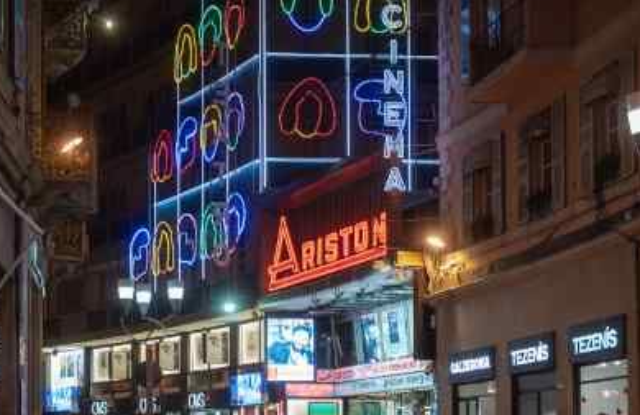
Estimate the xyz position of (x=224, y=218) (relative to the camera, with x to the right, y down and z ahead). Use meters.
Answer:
(-3.30, 0.39, 61.66)

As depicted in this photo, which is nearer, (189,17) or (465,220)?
(465,220)

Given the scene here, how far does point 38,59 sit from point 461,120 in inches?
450

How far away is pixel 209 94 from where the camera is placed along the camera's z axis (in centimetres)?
6388

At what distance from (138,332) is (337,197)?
20637 mm

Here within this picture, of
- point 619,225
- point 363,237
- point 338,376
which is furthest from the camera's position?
point 338,376

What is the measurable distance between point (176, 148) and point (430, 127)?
1426 cm

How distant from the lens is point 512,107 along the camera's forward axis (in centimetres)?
3840

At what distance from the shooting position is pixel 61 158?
106 ft

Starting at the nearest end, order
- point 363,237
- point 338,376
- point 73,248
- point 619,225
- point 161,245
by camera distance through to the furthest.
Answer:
1. point 619,225
2. point 73,248
3. point 363,237
4. point 338,376
5. point 161,245

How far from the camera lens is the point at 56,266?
1914 inches

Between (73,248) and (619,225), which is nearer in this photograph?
(619,225)

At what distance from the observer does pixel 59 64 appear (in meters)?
39.0

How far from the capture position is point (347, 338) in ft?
193

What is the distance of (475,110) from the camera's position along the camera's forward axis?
134 feet

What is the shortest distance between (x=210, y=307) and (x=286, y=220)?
7.54 m

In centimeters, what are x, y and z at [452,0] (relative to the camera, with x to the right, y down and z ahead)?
(312, -490, 4284)

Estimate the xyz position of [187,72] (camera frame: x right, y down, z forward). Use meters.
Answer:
(-4.91, -5.01, 66.60)

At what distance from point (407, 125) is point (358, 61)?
3660 mm

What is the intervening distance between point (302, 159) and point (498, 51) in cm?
2201

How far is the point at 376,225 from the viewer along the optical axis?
1875 inches

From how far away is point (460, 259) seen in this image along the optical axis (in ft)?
138

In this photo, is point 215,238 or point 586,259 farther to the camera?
point 215,238
